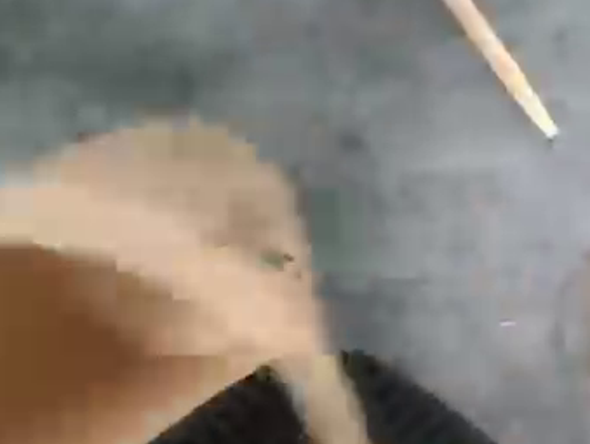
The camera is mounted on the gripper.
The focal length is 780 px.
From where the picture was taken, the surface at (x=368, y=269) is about 7.8 in away.
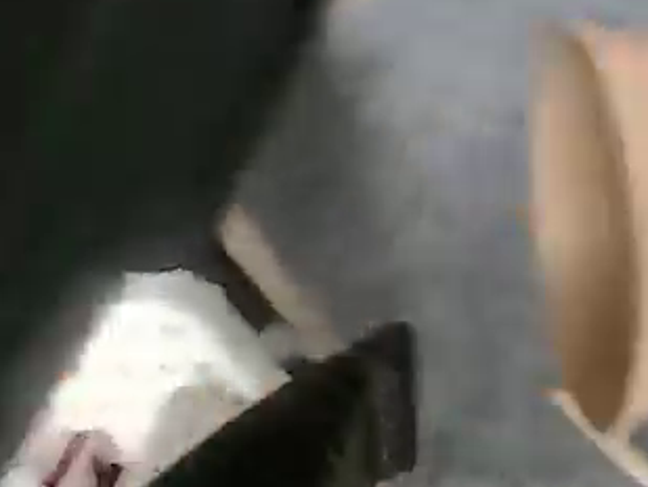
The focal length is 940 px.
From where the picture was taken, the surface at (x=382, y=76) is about 7.7 in away.
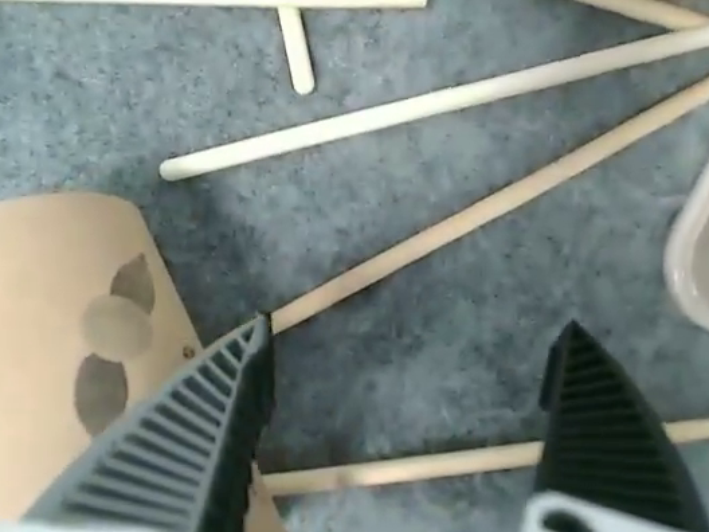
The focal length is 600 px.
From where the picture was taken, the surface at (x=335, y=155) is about 6.6 in away.
